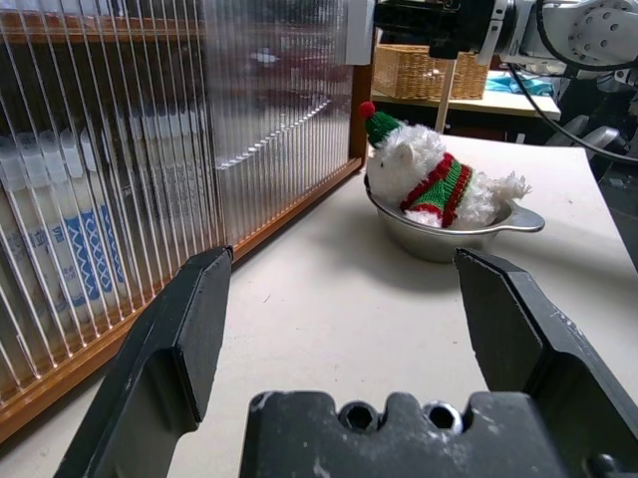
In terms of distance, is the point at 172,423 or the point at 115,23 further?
the point at 115,23

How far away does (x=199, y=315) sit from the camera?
7.7 centimetres

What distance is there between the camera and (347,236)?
34.7 cm

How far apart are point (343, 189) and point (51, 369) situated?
326 millimetres

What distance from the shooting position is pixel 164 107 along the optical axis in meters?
0.206

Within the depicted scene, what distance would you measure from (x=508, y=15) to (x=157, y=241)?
0.302m

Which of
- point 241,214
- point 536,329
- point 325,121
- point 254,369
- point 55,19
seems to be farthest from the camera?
point 325,121

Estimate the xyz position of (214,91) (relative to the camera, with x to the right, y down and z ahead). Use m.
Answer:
(-0.062, -0.090, 0.235)

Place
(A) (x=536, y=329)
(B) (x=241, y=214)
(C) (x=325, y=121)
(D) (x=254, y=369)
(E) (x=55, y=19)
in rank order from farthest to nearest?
1. (C) (x=325, y=121)
2. (B) (x=241, y=214)
3. (D) (x=254, y=369)
4. (E) (x=55, y=19)
5. (A) (x=536, y=329)

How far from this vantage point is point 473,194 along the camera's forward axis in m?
0.314

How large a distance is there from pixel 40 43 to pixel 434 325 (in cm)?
24.0

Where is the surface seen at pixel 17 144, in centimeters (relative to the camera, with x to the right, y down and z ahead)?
(-11.6, -3.7, 15.0)

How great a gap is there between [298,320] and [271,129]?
14.7 centimetres

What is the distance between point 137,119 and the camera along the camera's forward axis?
19.4cm

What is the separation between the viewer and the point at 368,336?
235mm

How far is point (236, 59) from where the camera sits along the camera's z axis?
24.6cm

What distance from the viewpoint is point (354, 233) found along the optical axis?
351 mm

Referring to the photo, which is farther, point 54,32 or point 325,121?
point 325,121

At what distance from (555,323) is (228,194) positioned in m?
0.230

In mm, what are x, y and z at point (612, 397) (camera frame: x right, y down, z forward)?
(46, 25, 60)

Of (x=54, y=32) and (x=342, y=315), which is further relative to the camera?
(x=342, y=315)

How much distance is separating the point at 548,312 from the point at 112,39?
7.81 inches

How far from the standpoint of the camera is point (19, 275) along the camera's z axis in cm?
16.1
